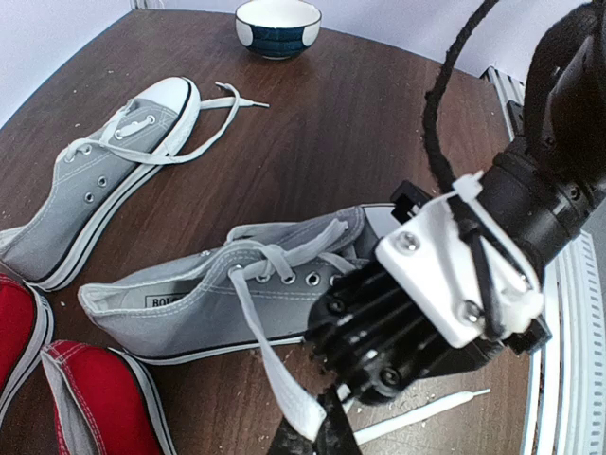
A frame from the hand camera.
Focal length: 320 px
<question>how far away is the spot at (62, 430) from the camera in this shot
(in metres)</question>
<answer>Close to 0.119 metres.</answer>
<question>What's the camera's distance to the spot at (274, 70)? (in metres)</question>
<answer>0.374 metres from the camera.</answer>
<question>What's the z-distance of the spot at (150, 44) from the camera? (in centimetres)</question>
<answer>39.2 centimetres, roughly.</answer>
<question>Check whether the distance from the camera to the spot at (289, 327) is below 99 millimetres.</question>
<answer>no</answer>
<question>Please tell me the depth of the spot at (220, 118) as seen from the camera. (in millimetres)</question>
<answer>I'd estimate 322 millimetres.</answer>
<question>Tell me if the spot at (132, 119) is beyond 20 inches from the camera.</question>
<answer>no</answer>
